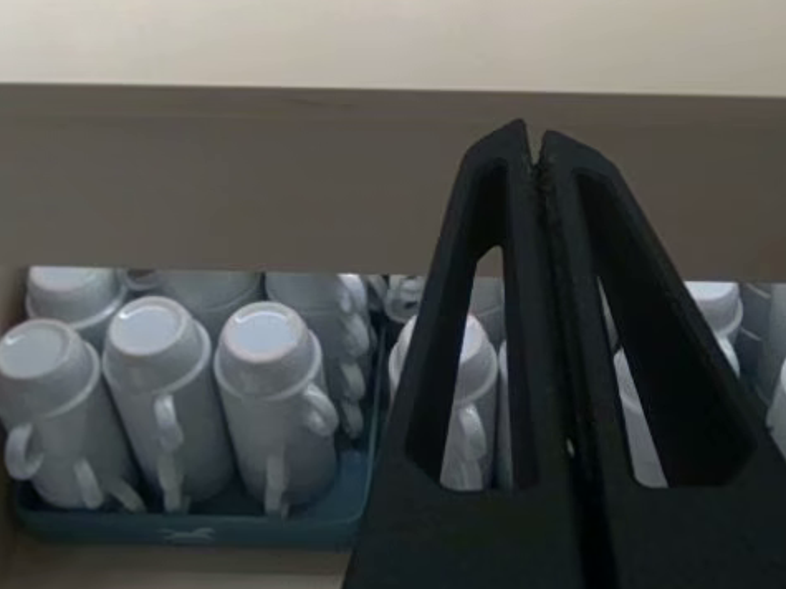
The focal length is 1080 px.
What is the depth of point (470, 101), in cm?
38.5
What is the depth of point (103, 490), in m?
0.773
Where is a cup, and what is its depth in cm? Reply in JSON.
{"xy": [156, 359], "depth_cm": 72.5}
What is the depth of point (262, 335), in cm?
73.3
